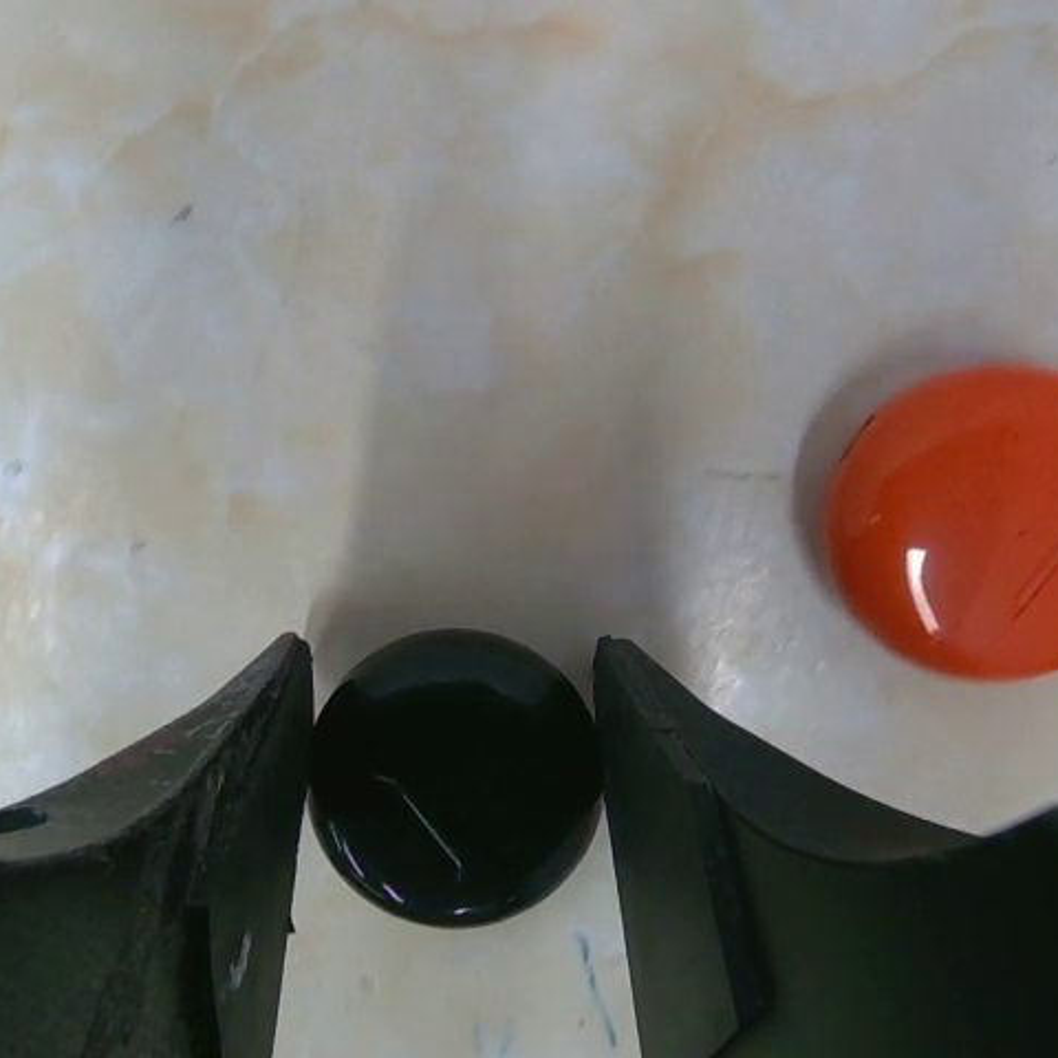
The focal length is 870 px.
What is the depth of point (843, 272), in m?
0.140
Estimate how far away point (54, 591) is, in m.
0.156
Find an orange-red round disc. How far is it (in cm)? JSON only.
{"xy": [997, 512], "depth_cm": 12.4}
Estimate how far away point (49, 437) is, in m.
0.152
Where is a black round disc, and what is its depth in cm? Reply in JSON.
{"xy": [452, 765], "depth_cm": 12.8}
